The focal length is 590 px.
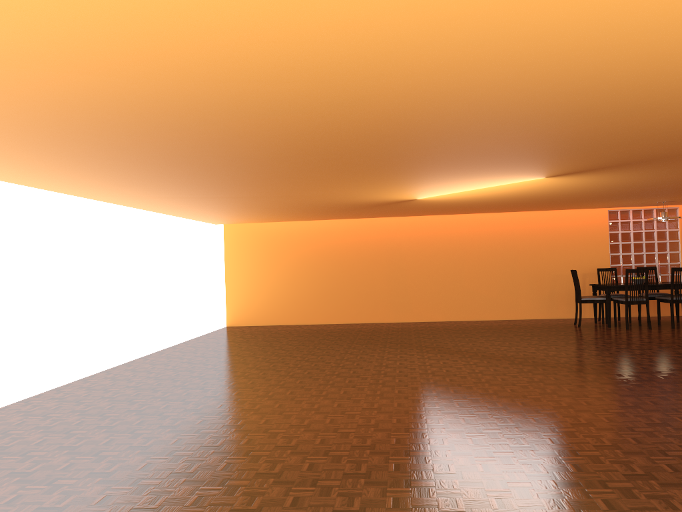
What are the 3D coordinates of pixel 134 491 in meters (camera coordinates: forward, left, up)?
(2.65, 0.93, -1.06)

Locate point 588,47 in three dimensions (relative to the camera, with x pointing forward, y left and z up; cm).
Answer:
(207, -87, 73)

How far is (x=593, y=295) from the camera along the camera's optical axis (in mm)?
8653

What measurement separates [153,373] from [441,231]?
5.51 m

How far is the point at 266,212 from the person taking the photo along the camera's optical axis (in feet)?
25.7

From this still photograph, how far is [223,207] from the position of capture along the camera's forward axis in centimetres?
705

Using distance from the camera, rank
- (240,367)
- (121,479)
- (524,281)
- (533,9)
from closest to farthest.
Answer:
(533,9) → (121,479) → (240,367) → (524,281)

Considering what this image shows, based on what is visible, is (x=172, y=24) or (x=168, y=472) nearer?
(x=172, y=24)

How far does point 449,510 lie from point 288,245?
7.85 meters

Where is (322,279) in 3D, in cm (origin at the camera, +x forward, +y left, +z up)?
(992, 31, -40)

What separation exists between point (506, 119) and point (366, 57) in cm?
126

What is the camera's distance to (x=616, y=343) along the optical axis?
6657 millimetres

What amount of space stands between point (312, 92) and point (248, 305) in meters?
7.84

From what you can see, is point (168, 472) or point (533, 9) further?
point (168, 472)

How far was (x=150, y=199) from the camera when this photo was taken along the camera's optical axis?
6022mm

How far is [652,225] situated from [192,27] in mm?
9330

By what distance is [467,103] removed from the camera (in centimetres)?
275

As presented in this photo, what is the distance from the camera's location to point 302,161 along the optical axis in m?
4.11

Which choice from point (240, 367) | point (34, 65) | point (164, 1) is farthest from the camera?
point (240, 367)

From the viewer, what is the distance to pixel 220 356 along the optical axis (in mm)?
6670

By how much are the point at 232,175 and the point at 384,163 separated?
1220 millimetres

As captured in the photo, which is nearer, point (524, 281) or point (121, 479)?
point (121, 479)

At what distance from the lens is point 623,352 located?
19.7 ft
